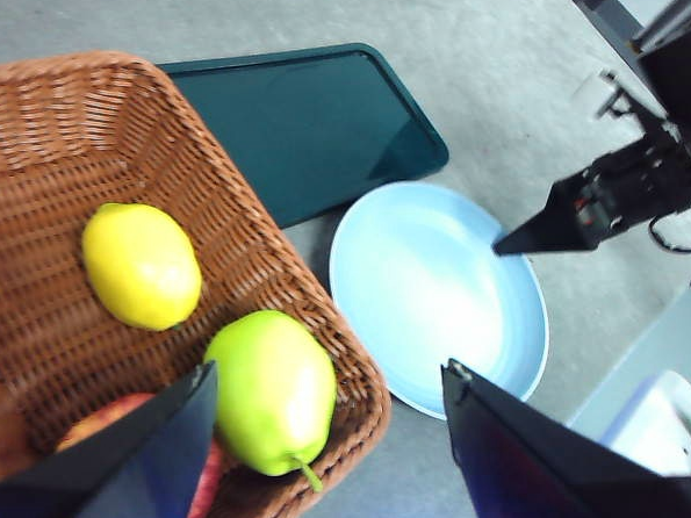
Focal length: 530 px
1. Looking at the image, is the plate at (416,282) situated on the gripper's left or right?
Right
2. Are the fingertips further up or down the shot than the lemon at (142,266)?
Down
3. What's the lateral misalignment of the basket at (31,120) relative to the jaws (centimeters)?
18.5 centimeters left
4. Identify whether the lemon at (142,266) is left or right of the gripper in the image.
Left
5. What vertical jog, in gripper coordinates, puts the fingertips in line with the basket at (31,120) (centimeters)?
4.4 centimeters up
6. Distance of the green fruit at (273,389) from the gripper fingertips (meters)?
0.141 meters
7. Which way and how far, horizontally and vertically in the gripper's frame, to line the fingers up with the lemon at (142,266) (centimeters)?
10.2 centimeters left / 2.5 centimeters down
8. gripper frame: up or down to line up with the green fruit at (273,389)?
Down
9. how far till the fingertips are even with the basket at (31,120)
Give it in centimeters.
23.2 centimeters
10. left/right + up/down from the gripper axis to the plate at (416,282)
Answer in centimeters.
7.1 centimeters right / 9.4 centimeters down
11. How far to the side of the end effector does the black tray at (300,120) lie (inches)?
1.1 inches left
